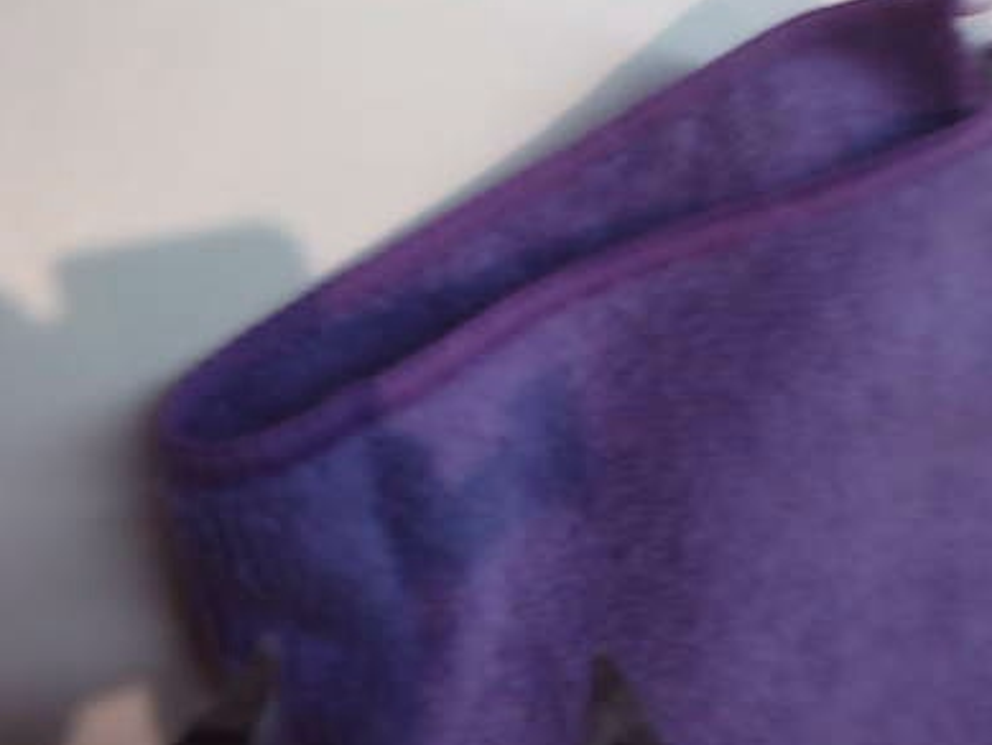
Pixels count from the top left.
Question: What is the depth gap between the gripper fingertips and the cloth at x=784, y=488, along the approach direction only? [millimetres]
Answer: 63 millimetres

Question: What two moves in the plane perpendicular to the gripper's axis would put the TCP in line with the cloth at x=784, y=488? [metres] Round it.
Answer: Right: 0.04 metres / down: 0.03 metres

